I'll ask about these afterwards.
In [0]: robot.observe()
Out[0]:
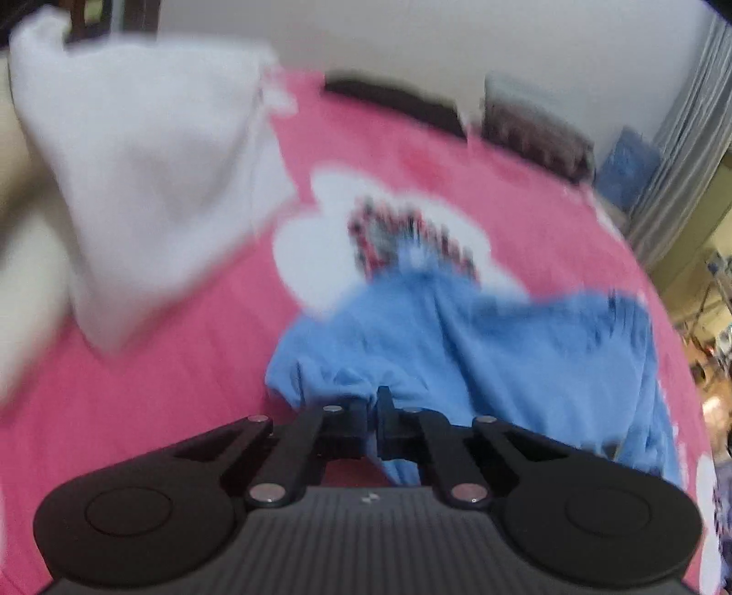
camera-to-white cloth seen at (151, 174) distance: 17.1 cm
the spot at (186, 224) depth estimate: 20.9 cm
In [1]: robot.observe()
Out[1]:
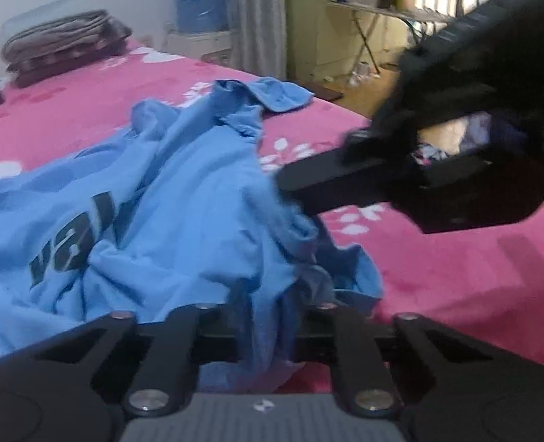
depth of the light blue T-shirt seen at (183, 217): 28.7 cm
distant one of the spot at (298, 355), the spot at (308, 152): the spot at (308, 152)
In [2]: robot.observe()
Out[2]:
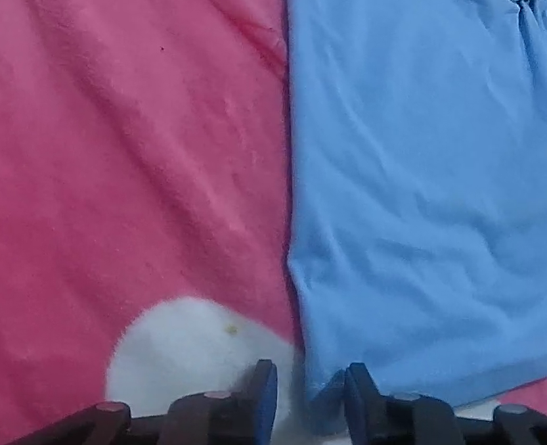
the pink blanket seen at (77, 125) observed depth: 15.5 cm
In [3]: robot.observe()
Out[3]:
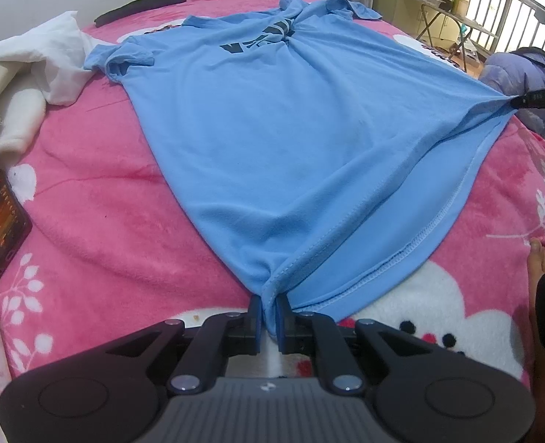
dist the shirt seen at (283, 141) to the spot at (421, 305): 16.2 cm
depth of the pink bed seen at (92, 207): 18.4 cm
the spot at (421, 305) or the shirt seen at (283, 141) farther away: the shirt seen at (283, 141)
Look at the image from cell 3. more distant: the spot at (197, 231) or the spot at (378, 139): the spot at (378, 139)
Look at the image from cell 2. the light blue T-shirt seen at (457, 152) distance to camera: 24.2 cm
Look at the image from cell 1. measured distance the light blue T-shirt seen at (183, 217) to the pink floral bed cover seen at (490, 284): 23.2 cm
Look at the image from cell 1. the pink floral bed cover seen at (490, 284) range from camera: 24.2 cm
